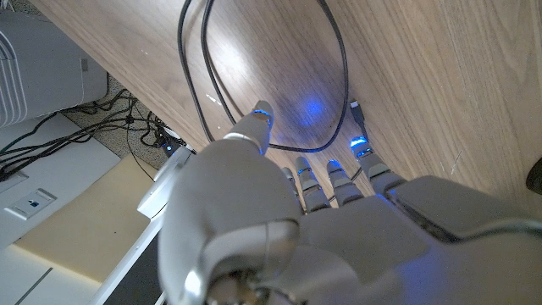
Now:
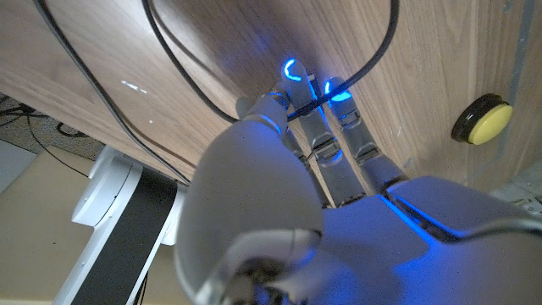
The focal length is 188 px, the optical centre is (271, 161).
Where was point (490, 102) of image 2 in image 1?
out of view
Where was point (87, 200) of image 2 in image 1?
[152, 194]
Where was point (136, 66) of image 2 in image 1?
[218, 85]
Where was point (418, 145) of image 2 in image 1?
[479, 189]
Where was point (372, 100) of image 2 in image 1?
[419, 131]
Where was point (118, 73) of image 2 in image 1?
[205, 88]
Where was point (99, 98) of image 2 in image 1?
[189, 106]
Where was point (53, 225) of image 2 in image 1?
[118, 217]
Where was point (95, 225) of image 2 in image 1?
[152, 217]
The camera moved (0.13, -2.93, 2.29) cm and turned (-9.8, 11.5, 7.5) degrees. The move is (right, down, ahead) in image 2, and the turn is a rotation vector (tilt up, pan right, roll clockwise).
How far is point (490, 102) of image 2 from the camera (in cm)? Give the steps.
Same point in image 1: out of view, so can't triangulate
Estimated depth: about 31.5 cm
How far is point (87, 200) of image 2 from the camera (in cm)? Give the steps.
Same point in image 1: (152, 194)
Lens distortion: small
Corrected for the turn = (152, 194) rotated by (9.8, -11.5, -7.5) degrees = (99, 184)
Shift in y = 184 - 200 = -16 px
Pixels from centre = 184 - 161 = 23 px
Depth = (focal length * move down - pixels from centre * move ahead) / shift = (188 * (-2.93) - 23 * 2.29) / (-16) = (-550.84 - 52.67) / (-16) = -603.51 / (-16) = 37.7 cm
